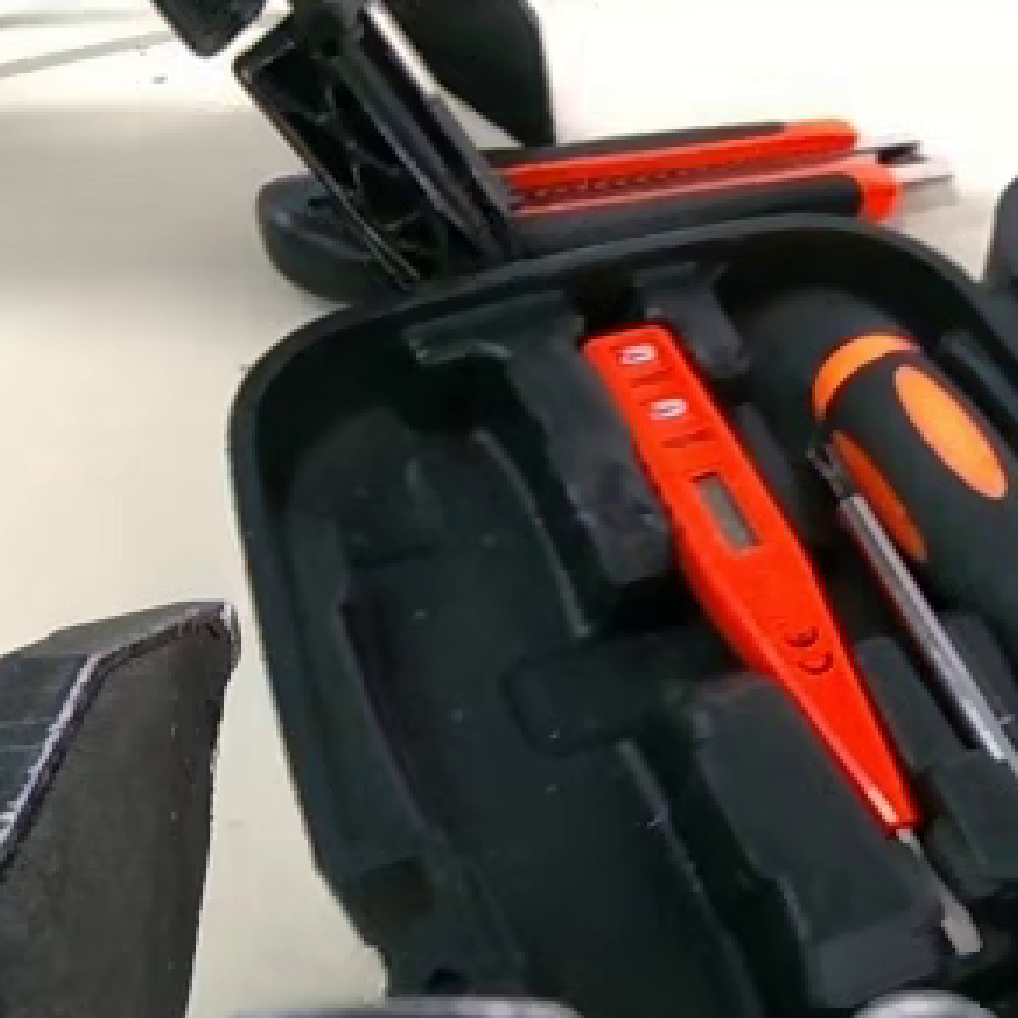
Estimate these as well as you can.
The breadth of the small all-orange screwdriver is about 1.9 centimeters.
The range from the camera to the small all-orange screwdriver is 22.5 centimeters.
